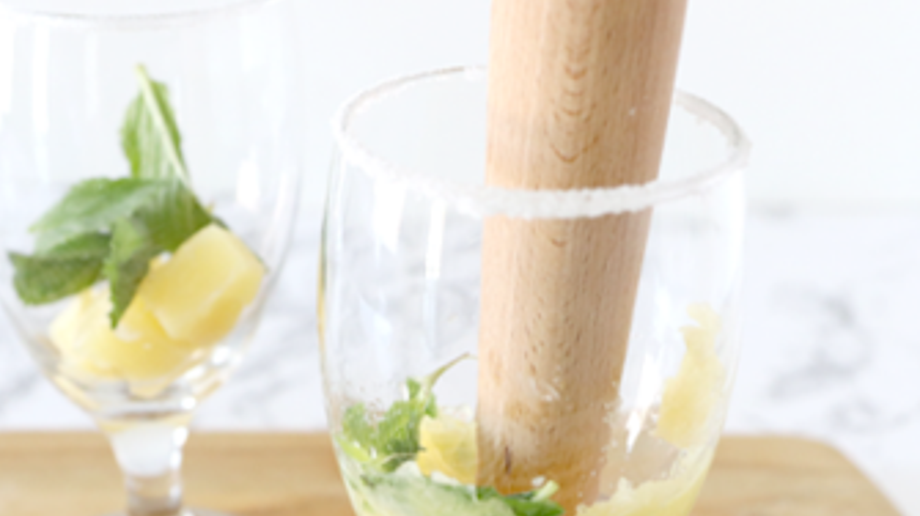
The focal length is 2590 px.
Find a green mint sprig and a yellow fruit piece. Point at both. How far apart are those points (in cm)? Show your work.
Green mint sprig: at (116, 215), depth ≈ 57.1 cm
Yellow fruit piece: at (119, 344), depth ≈ 58.4 cm
Difference across the image ≈ 2.7 cm
Depth difference = 58.4 − 57.1 = 1.3 cm
Total distance = √(difference across the image² + depth difference²) = √(2.7² + 1.3²) = 3.0 cm
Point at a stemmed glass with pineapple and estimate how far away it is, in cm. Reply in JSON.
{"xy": [495, 498], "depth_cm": 47.0}
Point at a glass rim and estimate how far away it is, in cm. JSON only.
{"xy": [536, 198], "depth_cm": 44.8}
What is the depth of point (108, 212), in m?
0.57
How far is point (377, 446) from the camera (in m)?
0.49
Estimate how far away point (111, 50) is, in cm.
56.3
